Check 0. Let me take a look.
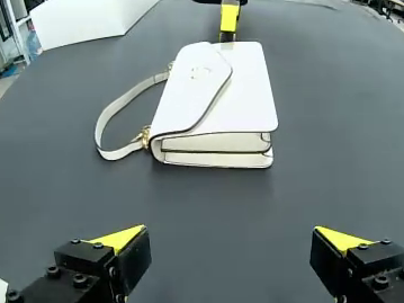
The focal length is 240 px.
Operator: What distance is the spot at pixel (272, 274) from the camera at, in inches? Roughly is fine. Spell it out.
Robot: Eight inches.
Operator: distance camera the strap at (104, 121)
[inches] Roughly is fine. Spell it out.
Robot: Thirteen inches.
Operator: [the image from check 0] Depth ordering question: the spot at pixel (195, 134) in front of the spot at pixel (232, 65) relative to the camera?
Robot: Yes.
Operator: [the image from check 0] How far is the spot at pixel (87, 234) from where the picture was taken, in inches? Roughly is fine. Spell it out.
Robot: Nine inches.
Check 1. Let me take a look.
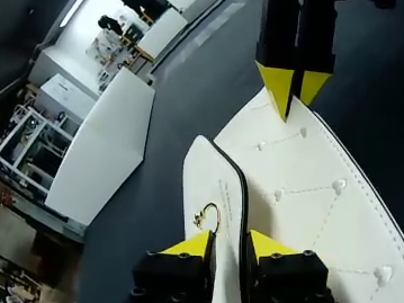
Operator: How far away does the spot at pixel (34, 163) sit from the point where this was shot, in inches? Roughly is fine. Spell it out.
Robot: One hundred eighteen inches.
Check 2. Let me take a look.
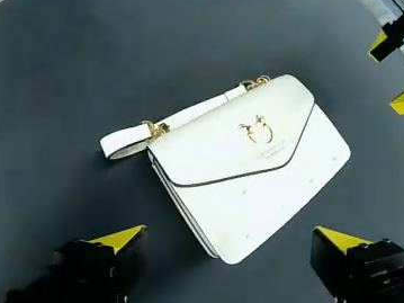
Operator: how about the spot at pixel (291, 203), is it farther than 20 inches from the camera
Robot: No.
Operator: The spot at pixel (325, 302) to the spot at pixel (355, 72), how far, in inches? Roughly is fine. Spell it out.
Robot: Seventeen inches.
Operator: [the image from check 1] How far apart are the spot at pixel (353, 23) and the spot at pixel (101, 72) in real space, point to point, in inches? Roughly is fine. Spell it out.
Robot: Two hundred twenty-nine inches.
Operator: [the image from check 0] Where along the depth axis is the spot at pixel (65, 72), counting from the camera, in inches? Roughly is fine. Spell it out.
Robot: Nineteen inches.
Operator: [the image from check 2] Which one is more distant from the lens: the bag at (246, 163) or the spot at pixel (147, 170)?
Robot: The spot at pixel (147, 170).
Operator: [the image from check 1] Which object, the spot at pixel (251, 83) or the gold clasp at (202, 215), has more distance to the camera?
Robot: The spot at pixel (251, 83).
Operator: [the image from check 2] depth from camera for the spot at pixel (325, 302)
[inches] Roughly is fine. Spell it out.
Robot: Ten inches.
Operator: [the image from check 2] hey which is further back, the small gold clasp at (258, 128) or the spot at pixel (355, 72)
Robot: The spot at pixel (355, 72).
